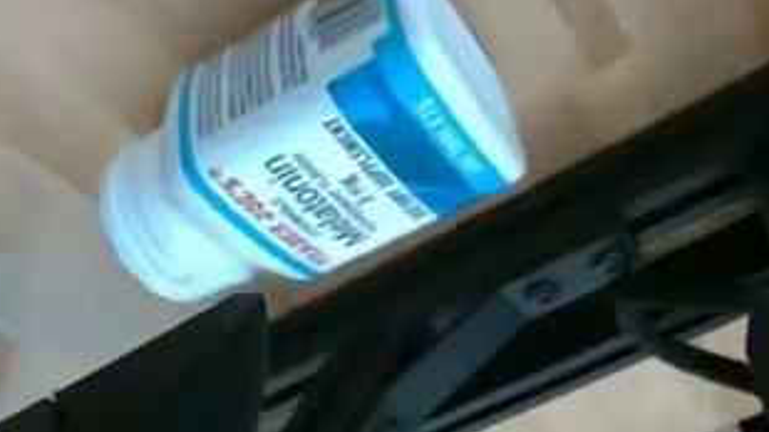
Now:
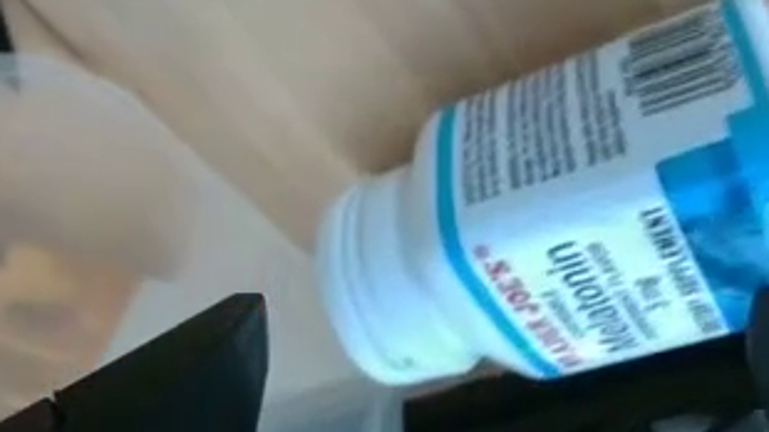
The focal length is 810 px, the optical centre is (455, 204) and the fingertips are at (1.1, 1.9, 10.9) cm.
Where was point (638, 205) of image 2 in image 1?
[321, 118]
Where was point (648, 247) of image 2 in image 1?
[340, 151]
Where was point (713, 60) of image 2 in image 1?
[368, 2]
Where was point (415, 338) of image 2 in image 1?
[189, 258]
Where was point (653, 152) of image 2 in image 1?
[325, 76]
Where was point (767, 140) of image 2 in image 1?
[401, 54]
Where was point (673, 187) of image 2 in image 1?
[344, 101]
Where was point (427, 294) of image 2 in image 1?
[188, 217]
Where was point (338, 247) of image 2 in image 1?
[115, 193]
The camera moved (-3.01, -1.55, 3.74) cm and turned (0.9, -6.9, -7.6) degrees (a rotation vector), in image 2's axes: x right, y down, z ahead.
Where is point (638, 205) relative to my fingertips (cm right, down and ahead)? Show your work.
In image 1: (321, 118)
Lens distortion: small
Corrected for the turn = (321, 118) rotated by (-0.9, 6.9, 7.6) degrees = (431, 121)
Disparity in x = 431 - 638 = -207 px
Pixels from centre = 431 - 455 = -24 px
Depth = (focal length * move right - pixels from centre * move ahead) / disparity = (810 * (-3.01) - (-24) * 3.74) / (-207) = (-2438.1 - (-89.76)) / (-207) = -2348.34 / (-207) = 11.3 cm
Right of the camera = (x - centre x) * depth / focal length = (638 - 455) * 11.3 / 810 = 2.6 cm
Down from the camera = (y - centre y) * depth / focal length = (205 - 204) * 11.3 / 810 = 0.0 cm
From the fingertips = (right, down, depth) - fingertips = (2.6, 0.0, 11.3) - (1.1, 1.9, 10.9) = (1.5, -1.9, 0.4) cm
If I closed now, would that point be between the fingertips? maybe
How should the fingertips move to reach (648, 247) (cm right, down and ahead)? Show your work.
In image 1: (340, 151)
Lens distortion: small
Corrected for the turn = (340, 151) rotated by (-0.9, 6.9, 7.6) degrees = (445, 156)
Disparity in x = 445 - 648 = -203 px
Pixels from centre = 445 - 455 = -10 px
Depth = (focal length * move right - pixels from centre * move ahead) / disparity = (810 * (-3.01) - (-10) * 3.74) / (-203) = (-2438.1 - (-37.4)) / (-203) = -2400.7 / (-203) = 11.8 cm
Right of the camera = (x - centre x) * depth / focal length = (648 - 455) * 11.8 / 810 = 2.8 cm
Down from the camera = (y - centre y) * depth / focal length = (247 - 204) * 11.8 / 810 = 0.6 cm
From the fingertips = (right, down, depth) - fingertips = (2.8, 0.6, 11.8) - (1.1, 1.9, 10.9) = (1.7, -1.3, 0.9) cm
If I closed now, would that point be between the fingertips? maybe
